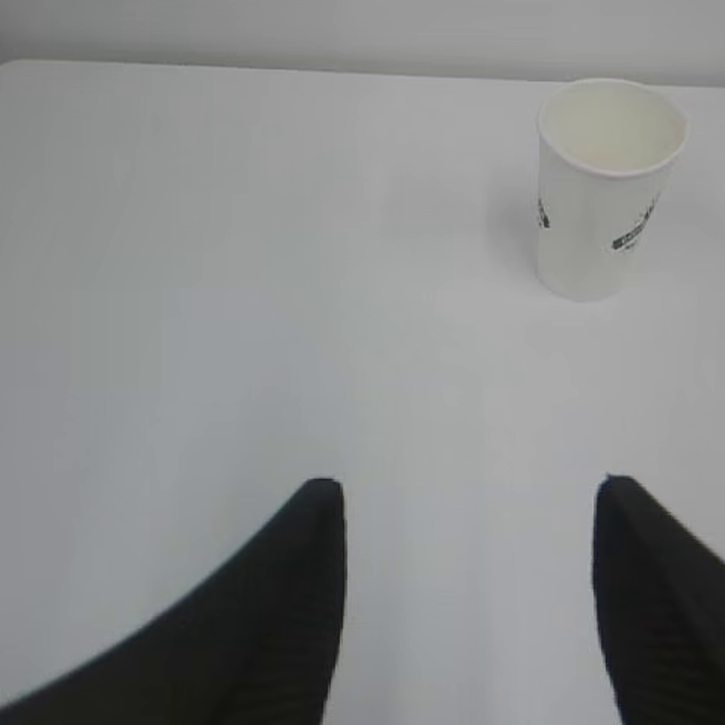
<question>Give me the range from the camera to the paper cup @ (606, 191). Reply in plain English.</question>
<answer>It's about 39.7 centimeters away.</answer>
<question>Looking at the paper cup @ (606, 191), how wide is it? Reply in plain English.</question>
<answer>It measures about 7.5 centimeters.</answer>
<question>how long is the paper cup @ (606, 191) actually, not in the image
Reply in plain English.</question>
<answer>12.9 centimeters end to end.</answer>
